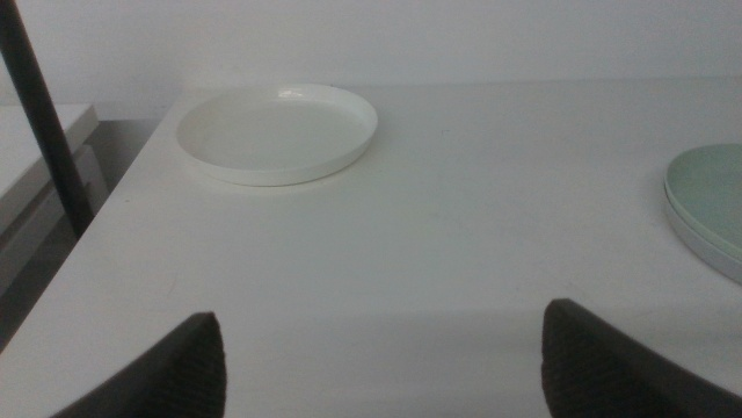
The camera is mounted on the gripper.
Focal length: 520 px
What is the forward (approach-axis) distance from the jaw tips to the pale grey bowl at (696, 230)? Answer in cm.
Looks like 21.1 cm.
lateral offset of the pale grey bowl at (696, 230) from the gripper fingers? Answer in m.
Just about 0.208 m right.
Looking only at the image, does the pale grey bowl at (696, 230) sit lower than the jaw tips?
No.
